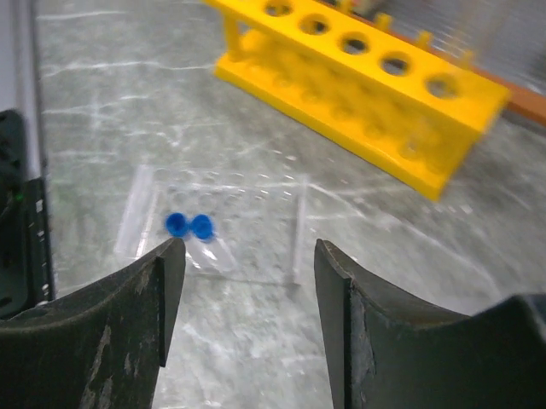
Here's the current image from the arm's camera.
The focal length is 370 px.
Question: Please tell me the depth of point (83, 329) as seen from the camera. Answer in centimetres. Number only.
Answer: 6.7

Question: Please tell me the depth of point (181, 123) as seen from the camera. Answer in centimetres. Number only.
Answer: 34.0

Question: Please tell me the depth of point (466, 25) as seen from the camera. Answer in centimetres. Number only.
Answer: 36.1

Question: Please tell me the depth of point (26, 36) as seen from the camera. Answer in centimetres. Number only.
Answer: 40.0

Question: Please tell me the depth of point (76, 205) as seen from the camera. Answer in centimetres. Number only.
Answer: 31.3

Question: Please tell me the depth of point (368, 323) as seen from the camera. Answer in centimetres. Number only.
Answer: 7.3

